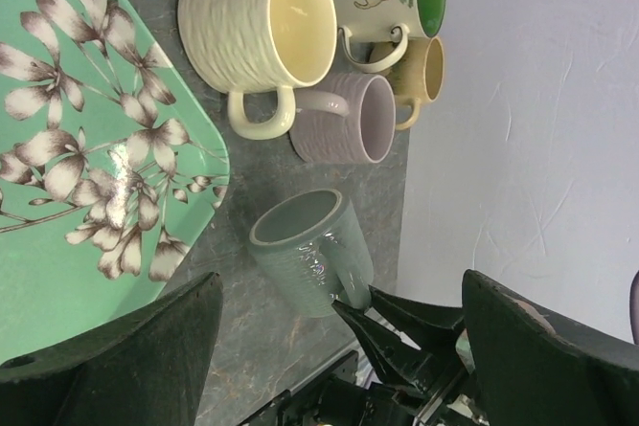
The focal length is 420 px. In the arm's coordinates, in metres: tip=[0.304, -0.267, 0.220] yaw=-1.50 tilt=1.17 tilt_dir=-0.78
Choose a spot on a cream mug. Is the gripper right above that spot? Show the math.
Cream mug: at (259, 43)
Where the gripper would land: (46, 221)
Gap right in the image ~ 0.115 m
Gap up in the image ~ 0.111 m
Image right, in the arm's axes = (cos(yaw), sin(yaw)) = (cos(-1.50), sin(-1.50)) = (0.071, -0.997)
Image up, in the arm's axes = (-sin(yaw), cos(yaw)) = (0.997, 0.071)
Move = gap right * image right + gap up * image up = 0.115 * (0.071, -0.997) + 0.111 * (0.997, 0.071) = (0.119, -0.107) m
Target = tip + move = (0.304, -0.267) + (0.119, -0.107) = (0.423, -0.374) m
Length of the move = sqrt(0.119**2 + (-0.107)**2) = 0.160 m
Lined up (within 0.02 m)? 0.160 >= 0.02, so no
